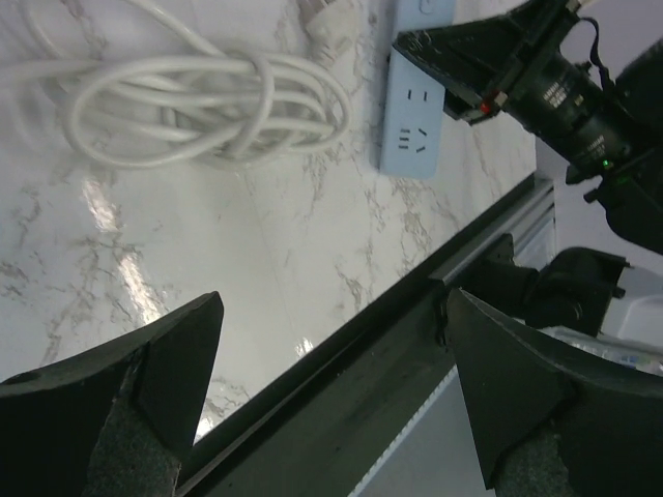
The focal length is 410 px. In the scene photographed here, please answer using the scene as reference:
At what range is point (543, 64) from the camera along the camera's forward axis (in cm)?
28.4

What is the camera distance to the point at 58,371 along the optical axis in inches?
3.08

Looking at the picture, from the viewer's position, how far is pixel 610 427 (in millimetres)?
60

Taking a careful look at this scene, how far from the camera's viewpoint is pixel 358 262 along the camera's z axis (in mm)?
347

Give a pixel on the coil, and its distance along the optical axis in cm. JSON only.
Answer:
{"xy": [185, 104], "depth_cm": 20.7}

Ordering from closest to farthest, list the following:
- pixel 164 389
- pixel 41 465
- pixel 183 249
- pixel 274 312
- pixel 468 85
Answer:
pixel 41 465
pixel 164 389
pixel 183 249
pixel 274 312
pixel 468 85

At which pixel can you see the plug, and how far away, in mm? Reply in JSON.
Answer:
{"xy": [326, 25], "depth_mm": 262}

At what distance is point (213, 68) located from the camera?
0.202 meters

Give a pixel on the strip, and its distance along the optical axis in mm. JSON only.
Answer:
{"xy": [414, 119], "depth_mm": 328}

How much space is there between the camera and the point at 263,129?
238mm

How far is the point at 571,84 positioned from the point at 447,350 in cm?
29.7

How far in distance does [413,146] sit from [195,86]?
0.178 metres

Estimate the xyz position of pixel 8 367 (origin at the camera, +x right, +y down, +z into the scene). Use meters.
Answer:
(-0.148, 0.052, 0.180)

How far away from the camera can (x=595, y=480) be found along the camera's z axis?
6.7 centimetres

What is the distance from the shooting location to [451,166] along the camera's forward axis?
1.453 ft

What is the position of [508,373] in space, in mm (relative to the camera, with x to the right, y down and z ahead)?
(41, 29, 96)

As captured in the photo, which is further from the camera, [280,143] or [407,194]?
[407,194]

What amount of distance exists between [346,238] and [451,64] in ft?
0.511

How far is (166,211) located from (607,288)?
387 mm

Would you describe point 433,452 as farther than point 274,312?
Yes
